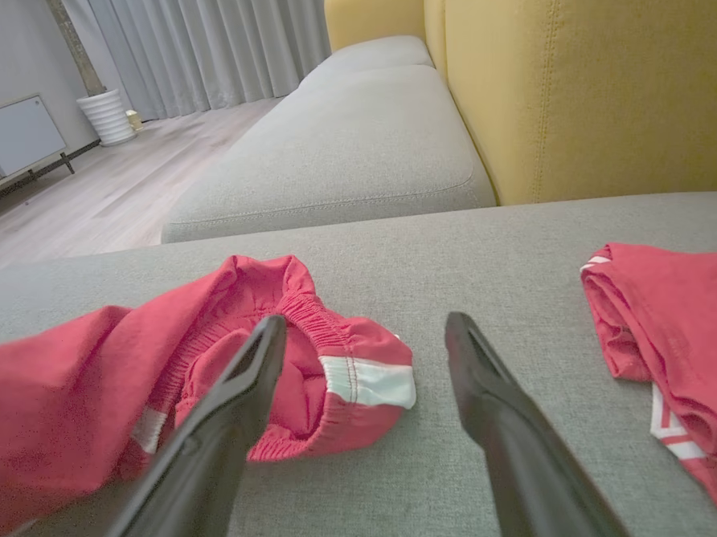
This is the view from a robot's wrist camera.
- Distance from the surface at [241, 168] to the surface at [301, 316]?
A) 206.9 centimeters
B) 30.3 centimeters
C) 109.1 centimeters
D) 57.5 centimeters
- D) 57.5 centimeters
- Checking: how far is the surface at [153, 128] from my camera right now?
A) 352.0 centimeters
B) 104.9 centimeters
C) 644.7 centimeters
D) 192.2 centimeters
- A) 352.0 centimeters
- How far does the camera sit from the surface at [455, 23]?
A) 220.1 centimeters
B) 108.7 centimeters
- B) 108.7 centimeters
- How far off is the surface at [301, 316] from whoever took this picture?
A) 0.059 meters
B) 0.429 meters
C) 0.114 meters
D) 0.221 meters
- D) 0.221 meters
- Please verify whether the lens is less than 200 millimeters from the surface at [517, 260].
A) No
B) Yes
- A) No
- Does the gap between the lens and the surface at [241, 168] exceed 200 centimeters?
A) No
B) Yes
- A) No
